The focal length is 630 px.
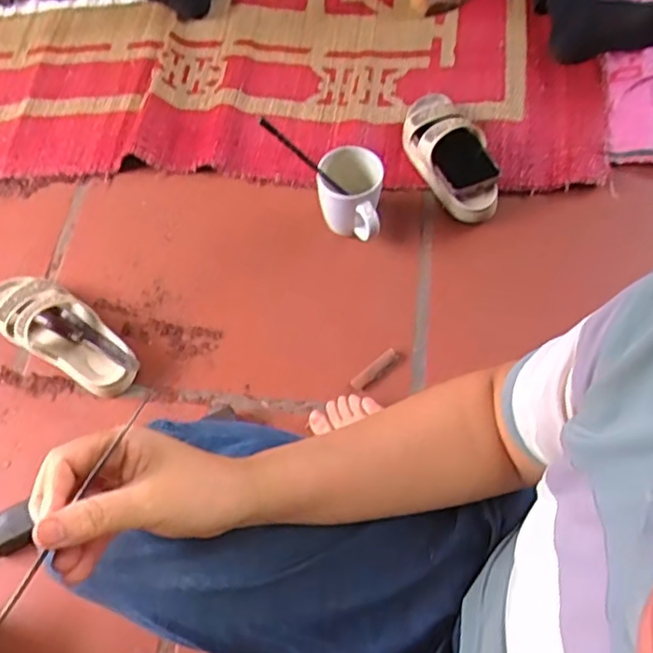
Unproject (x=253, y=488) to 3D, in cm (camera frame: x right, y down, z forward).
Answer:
(-4.3, 9.6, 37.2)

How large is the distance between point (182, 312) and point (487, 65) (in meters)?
0.62

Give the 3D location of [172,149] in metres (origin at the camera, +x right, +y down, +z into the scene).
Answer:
(-0.234, -0.269, 0.959)

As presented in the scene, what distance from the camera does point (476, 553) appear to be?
1.472ft

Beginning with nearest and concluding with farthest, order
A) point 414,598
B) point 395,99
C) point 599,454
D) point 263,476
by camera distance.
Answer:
point 599,454 < point 263,476 < point 414,598 < point 395,99

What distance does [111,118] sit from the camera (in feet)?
3.27

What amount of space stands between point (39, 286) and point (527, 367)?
66.1 centimetres

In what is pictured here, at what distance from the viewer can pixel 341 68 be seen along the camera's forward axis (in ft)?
3.36

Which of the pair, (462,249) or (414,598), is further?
(462,249)

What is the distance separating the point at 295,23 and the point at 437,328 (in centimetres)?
60.0

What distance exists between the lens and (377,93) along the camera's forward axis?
1.00 meters

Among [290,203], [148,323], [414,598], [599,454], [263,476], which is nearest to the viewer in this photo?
[599,454]

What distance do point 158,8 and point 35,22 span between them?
22.7cm

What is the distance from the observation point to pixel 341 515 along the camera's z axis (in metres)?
0.41

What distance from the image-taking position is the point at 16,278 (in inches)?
33.06

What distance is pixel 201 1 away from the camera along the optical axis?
1.07m

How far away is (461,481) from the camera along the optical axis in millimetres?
428

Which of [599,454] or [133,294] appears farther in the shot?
[133,294]

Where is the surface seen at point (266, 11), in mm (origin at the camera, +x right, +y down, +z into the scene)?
(-101, -532, 1063)

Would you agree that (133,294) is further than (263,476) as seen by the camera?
Yes

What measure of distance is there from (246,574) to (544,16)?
1001 mm

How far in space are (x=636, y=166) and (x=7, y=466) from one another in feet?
3.02

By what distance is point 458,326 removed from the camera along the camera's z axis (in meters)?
0.85
